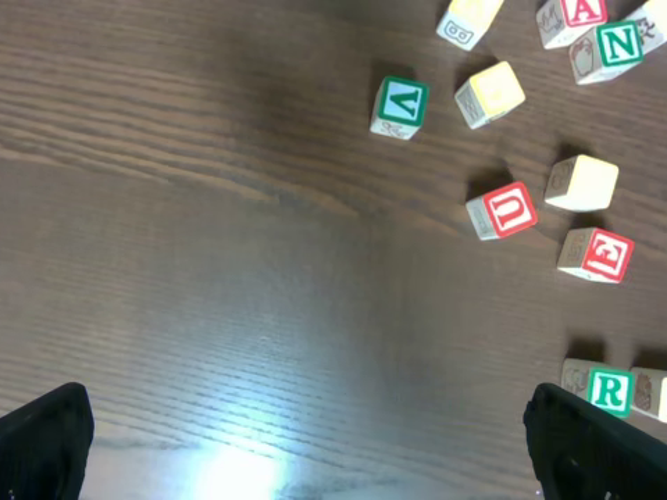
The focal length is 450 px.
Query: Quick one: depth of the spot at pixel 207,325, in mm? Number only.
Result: 315
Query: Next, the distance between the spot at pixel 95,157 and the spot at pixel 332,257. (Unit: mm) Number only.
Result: 185
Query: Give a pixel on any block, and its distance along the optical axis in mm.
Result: 398,106, 301 mm
